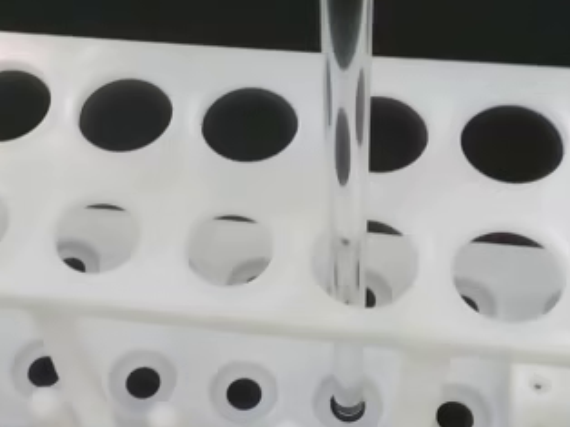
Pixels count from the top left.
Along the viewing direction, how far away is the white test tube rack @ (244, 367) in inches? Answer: 12.1
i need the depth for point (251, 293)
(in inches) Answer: 8.9
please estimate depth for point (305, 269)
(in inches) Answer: 9.0
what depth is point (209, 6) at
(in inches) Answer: 15.0
